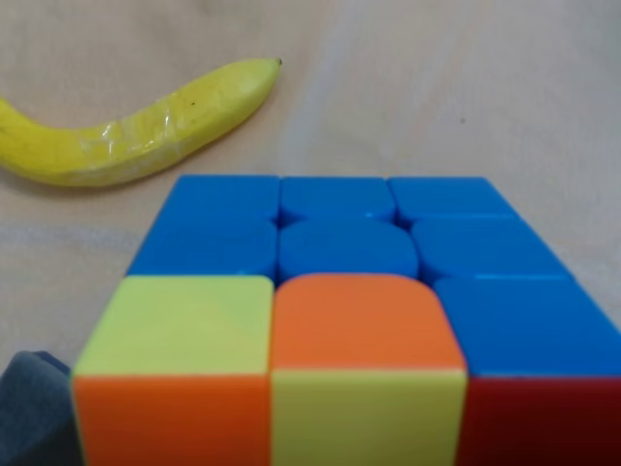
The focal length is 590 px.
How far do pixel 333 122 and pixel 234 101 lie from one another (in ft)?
0.20

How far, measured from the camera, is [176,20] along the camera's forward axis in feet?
1.24

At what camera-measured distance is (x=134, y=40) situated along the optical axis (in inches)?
15.02

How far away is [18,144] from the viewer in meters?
0.35

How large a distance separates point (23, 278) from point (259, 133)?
0.562ft

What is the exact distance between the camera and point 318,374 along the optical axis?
0.06m

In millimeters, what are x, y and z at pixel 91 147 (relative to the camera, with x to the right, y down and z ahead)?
(-126, -50, 340)

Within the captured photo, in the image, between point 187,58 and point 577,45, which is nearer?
point 577,45

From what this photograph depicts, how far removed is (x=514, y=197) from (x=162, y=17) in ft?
0.80

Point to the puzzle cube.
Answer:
(349, 320)

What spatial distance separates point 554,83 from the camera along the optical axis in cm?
34.0

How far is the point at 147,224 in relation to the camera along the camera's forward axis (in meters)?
0.36

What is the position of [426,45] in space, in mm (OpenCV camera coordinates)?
(67, -112, 353)

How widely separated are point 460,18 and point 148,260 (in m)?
0.32

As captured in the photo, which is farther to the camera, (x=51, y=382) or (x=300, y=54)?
(x=300, y=54)

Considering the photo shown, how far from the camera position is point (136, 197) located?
36.6 centimetres

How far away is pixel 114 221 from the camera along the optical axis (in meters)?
0.37
